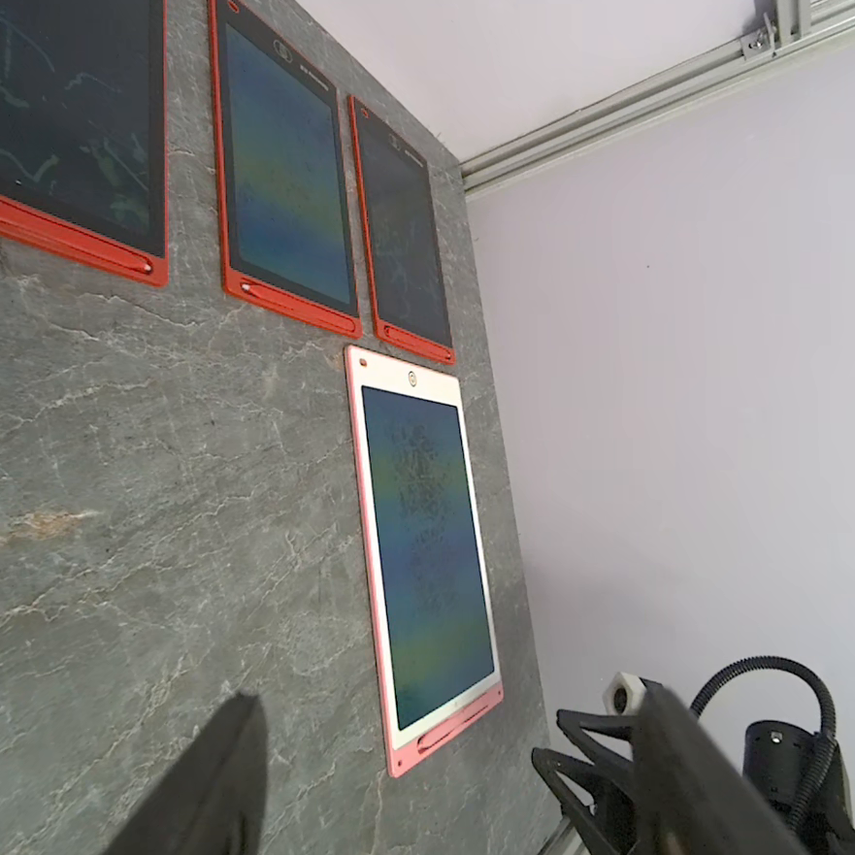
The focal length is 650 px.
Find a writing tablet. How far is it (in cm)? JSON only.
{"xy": [391, 168], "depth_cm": 64.3}
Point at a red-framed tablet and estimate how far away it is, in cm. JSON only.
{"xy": [10, 59], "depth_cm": 31.0}
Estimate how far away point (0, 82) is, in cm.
30.2
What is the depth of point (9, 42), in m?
0.31
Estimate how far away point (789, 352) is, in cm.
69.3
